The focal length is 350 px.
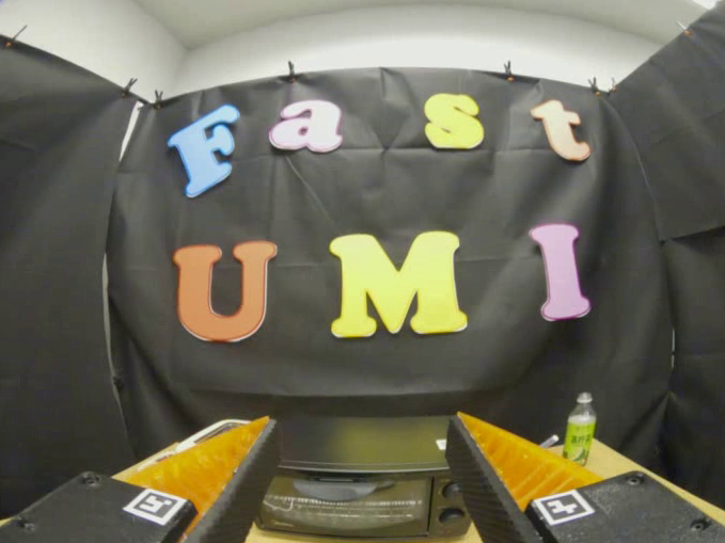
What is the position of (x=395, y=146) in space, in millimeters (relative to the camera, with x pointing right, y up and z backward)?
(101, 451, -1031)

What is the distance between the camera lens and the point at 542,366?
816 millimetres

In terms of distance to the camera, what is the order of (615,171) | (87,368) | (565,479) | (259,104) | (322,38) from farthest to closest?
(322,38) > (259,104) > (615,171) > (87,368) > (565,479)

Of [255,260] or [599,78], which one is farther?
[599,78]

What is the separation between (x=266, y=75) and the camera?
3.971ft

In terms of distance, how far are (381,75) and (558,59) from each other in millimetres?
1044

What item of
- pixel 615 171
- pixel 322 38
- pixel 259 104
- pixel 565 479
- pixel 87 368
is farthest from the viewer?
pixel 322 38

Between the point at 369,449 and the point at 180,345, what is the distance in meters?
0.674

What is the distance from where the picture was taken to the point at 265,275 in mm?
919

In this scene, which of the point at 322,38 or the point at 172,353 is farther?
the point at 322,38

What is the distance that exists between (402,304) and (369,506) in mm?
583

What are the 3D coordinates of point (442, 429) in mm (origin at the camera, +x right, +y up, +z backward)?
(130, -293, -504)

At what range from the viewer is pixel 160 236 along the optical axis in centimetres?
97.4

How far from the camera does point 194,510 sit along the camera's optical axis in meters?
0.062

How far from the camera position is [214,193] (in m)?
1.017

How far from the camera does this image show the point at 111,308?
0.904 metres

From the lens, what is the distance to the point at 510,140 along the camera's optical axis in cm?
101.5

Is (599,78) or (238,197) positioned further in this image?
(599,78)

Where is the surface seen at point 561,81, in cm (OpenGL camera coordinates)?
(86.3, 98.7, -113.5)

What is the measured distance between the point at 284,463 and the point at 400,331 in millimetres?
525

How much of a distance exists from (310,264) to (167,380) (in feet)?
1.852

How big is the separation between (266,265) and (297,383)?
1.216 ft

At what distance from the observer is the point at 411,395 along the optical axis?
0.798 meters
